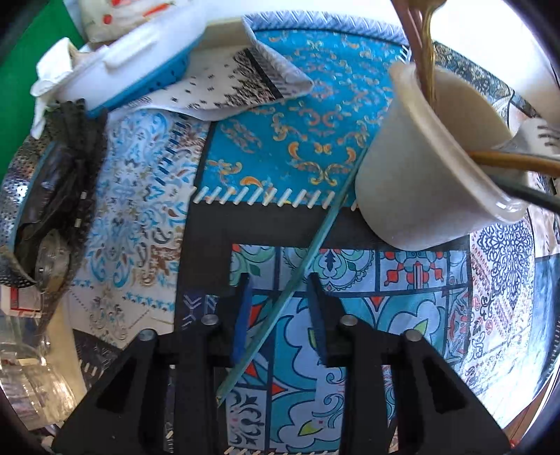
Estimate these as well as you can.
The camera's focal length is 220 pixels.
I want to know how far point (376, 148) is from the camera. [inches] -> 4.1 inches
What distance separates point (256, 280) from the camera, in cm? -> 13.4 centimeters
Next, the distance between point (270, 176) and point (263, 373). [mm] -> 137 millimeters
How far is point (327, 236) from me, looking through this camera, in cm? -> 14.1 centimeters
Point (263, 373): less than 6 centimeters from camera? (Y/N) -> N
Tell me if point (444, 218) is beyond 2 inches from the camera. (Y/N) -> Y
